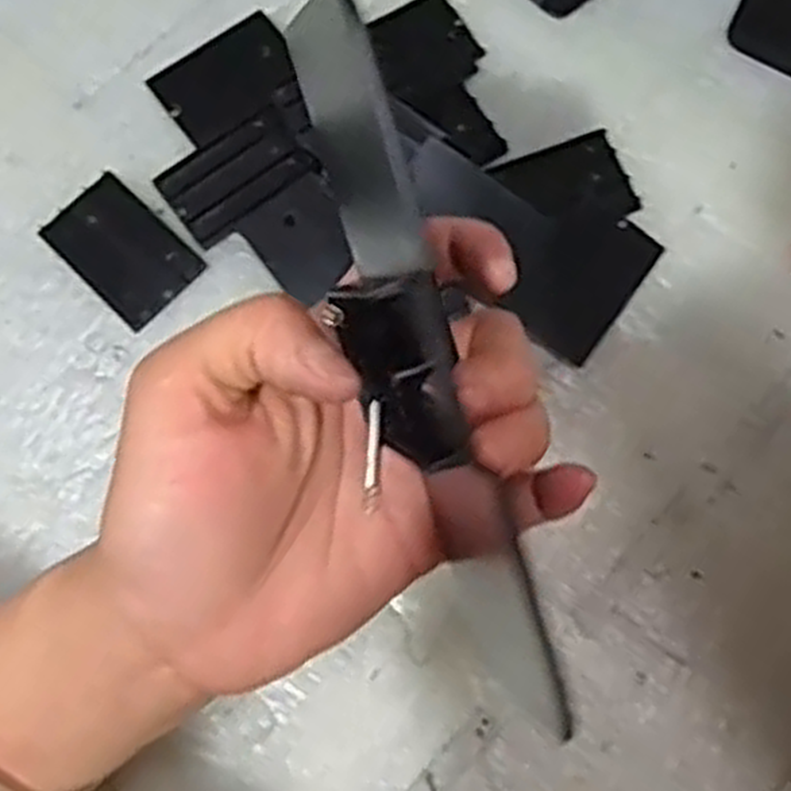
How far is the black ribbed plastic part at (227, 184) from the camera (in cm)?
38.1
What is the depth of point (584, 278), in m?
0.368
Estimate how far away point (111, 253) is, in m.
0.374
